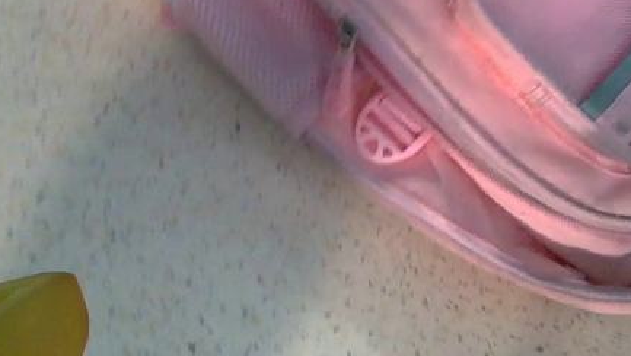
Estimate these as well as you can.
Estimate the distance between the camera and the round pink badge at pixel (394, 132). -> 10.5 in.
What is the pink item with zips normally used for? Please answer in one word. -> Carrying
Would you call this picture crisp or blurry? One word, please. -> Blurry
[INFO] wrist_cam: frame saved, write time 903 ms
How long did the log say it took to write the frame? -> The log gives a write time of 903 ms.
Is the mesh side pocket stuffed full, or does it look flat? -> It looks flat
